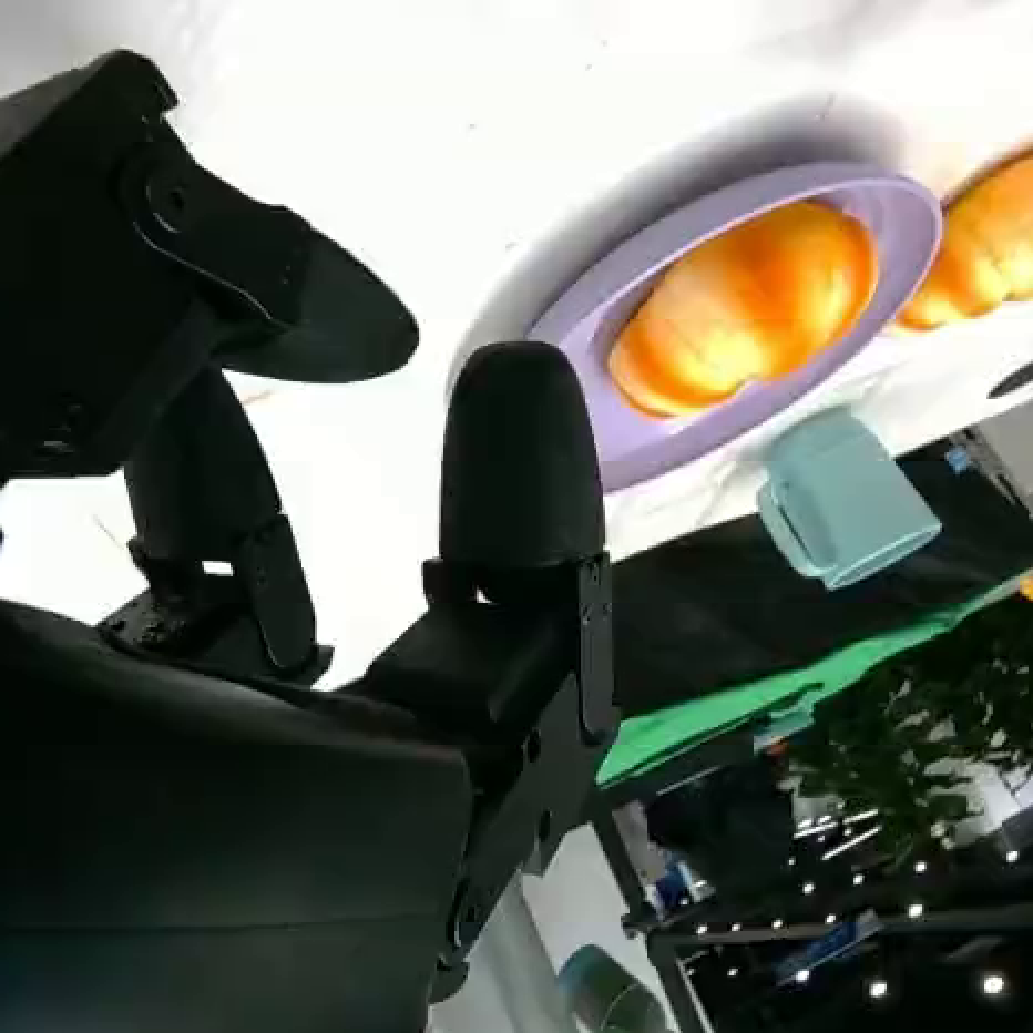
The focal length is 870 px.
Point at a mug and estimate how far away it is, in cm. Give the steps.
Position in the image: (850, 499)
Edges: (776, 547), (893, 459)
Size in the image = sqrt((893 - 776)^2 + (547 - 459)^2) = 146 px
Physical size: about 9.0 cm
Depth = focal length * physical size / size in the image = 870 * 9.0 / 146 = 53.6 cm
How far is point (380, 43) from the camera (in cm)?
18.3
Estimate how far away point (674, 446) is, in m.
0.428
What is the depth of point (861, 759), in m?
4.023
